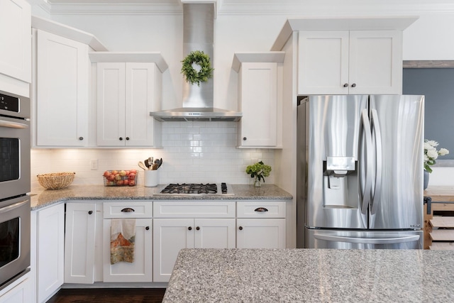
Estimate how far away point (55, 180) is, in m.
2.63
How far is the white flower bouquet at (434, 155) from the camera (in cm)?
250.8
